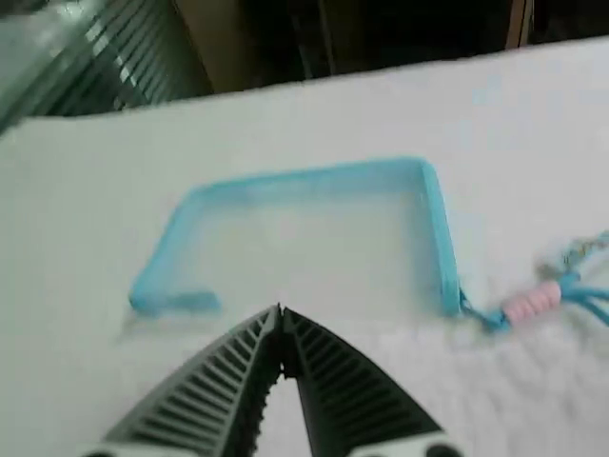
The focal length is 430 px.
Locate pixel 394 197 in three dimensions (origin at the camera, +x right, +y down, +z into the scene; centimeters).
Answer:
(6.6, -2.5, 31.8)

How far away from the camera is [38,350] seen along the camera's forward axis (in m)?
0.293

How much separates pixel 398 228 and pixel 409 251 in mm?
22

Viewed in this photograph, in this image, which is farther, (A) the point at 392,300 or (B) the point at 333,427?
(A) the point at 392,300

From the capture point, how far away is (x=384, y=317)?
251 millimetres

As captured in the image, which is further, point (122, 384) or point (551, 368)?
point (122, 384)

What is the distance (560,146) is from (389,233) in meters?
0.145

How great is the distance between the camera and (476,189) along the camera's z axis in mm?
305

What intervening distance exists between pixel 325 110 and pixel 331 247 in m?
0.166

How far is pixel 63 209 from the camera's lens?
0.391 m

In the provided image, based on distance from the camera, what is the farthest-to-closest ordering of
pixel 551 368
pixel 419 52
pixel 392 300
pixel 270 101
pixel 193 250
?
pixel 419 52
pixel 270 101
pixel 193 250
pixel 392 300
pixel 551 368

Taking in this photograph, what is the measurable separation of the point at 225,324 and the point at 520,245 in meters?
0.191

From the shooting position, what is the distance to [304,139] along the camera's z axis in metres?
0.386

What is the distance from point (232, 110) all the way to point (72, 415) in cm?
30.5

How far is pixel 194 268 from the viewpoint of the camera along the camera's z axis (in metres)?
0.313

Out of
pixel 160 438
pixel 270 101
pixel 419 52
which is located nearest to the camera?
pixel 160 438

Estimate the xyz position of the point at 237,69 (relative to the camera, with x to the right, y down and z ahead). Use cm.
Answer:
(-22.5, -53.6, 142.4)

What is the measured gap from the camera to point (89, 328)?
0.974 feet

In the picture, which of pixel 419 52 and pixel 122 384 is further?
pixel 419 52

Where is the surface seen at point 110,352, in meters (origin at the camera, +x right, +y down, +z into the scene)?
(-0.126, 0.079, 0.281)

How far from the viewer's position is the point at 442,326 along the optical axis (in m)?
0.240

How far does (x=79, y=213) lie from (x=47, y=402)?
173 millimetres

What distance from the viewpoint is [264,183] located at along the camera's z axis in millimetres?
355
